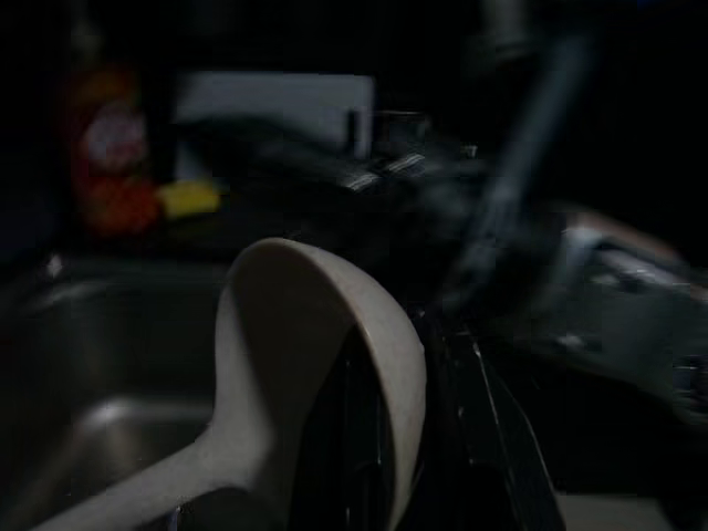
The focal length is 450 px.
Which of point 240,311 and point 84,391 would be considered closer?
point 240,311

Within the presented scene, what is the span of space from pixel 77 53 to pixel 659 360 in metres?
0.588

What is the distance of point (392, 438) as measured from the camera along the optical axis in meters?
0.071

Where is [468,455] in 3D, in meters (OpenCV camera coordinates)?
(0.016, 0.028, 0.065)

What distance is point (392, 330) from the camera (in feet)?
0.270

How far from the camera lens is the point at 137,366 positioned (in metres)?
0.549

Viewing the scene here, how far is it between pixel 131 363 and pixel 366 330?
55.2 centimetres

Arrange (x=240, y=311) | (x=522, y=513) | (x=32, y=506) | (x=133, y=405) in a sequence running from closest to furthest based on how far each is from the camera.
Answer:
(x=522, y=513) < (x=240, y=311) < (x=32, y=506) < (x=133, y=405)

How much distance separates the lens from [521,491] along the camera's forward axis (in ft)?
0.205

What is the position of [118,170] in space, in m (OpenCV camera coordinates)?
(-0.288, -0.109, 0.542)

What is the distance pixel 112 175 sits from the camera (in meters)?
0.538

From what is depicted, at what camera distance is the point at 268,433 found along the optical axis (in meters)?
0.132

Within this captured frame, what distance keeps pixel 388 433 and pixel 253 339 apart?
0.071m

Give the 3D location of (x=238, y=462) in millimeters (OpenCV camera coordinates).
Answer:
(-34, 56, 127)

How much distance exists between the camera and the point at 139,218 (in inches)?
22.94

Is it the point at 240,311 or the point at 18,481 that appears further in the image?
the point at 18,481

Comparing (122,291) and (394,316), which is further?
(122,291)

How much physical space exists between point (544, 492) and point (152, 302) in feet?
1.763

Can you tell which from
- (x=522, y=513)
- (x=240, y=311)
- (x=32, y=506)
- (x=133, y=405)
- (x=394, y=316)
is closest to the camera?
(x=522, y=513)

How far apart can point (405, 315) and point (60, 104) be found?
561mm

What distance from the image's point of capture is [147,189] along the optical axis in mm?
583

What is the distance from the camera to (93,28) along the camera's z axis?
50.1 cm

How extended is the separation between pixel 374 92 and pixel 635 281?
0.564 metres
